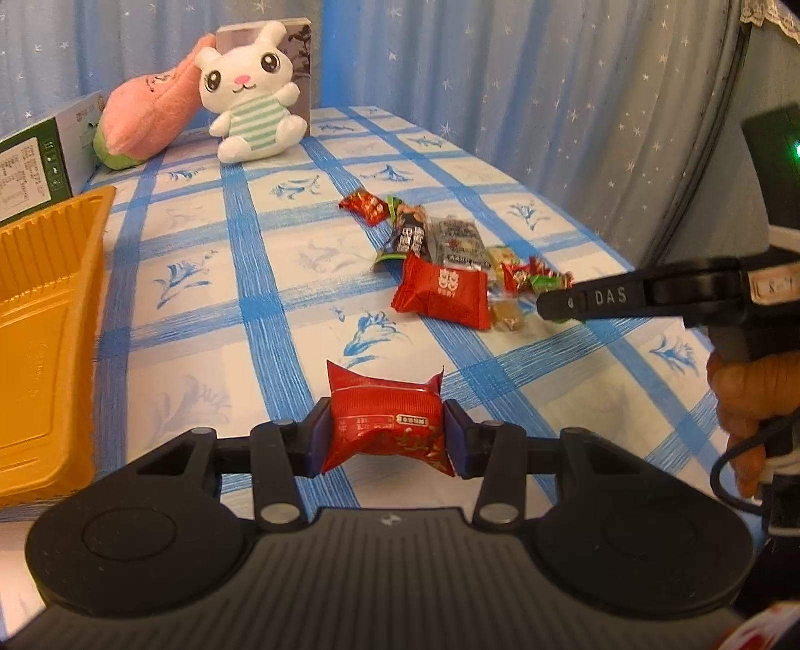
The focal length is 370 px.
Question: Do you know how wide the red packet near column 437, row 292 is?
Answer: That'd be about 0.036 meters.

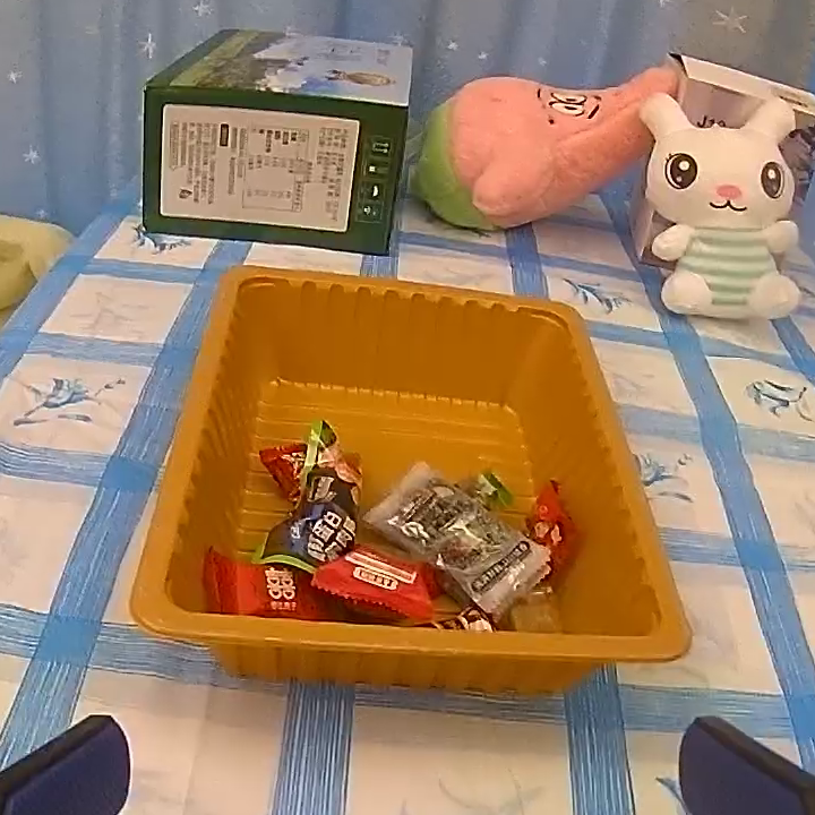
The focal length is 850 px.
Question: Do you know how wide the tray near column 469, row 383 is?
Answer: That'd be about 0.213 meters.

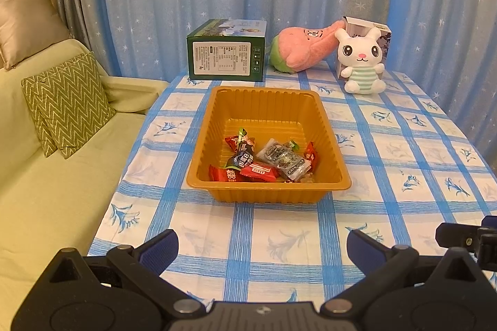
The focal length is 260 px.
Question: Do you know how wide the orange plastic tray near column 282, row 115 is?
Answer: That'd be about 0.213 meters.

